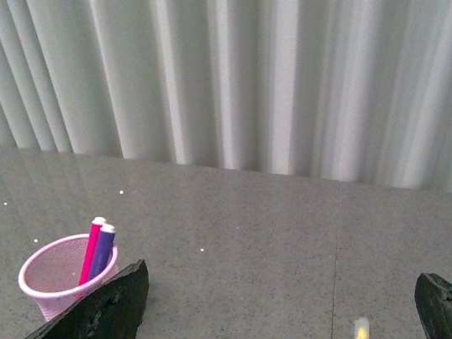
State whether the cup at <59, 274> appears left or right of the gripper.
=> Left.
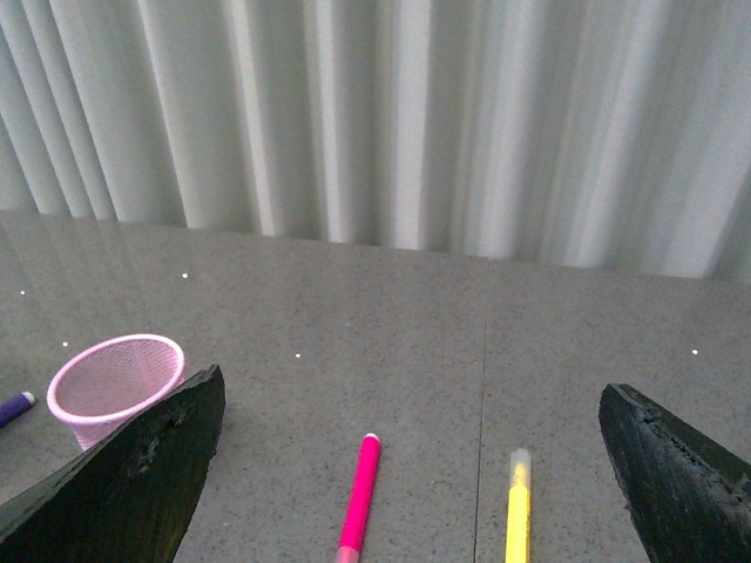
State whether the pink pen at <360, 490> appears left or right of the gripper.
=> Left.
